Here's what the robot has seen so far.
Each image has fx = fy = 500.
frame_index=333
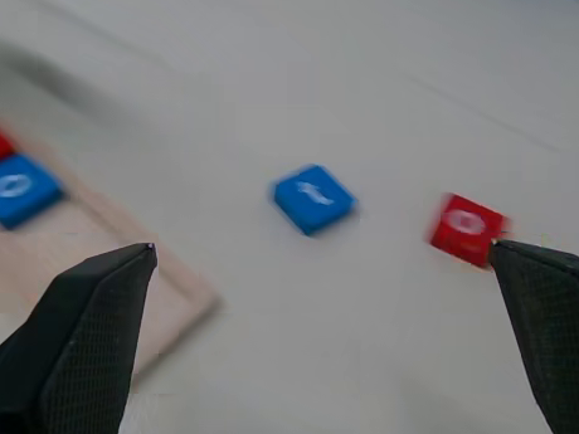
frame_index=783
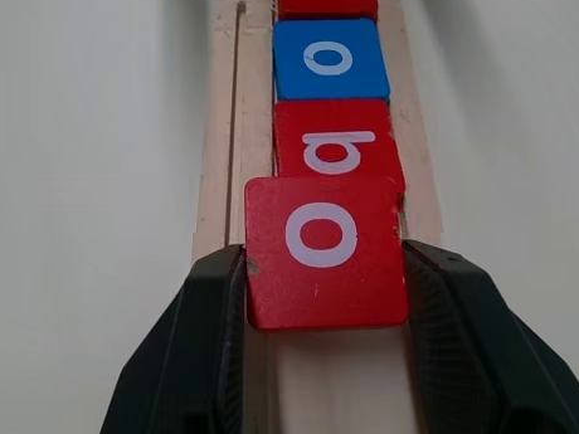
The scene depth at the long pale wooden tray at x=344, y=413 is 0.10 m.
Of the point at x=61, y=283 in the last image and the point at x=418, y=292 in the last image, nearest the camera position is the point at x=418, y=292 in the last image.
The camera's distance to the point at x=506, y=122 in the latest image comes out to 0.15 m.
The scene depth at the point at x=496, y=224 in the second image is 0.13 m.
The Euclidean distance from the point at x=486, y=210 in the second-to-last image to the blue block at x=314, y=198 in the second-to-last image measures 0.09 m.
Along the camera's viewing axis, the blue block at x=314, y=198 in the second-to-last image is 0.24 m out.
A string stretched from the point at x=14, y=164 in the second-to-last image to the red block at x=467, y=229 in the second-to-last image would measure 0.21 m.
